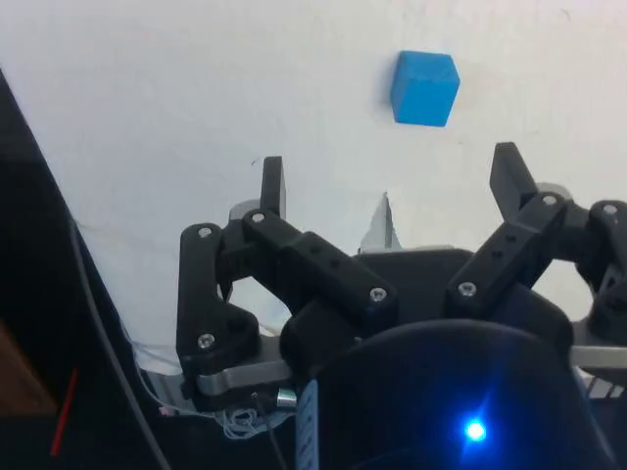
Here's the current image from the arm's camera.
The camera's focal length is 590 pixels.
Query: Checking: how far is the blue cube from my camera right now? (Unit: mm) A rough figure will do.
Result: 536
Query: Does the blue cube have a width larger than 110 millimetres? Return a boolean.
Result: false
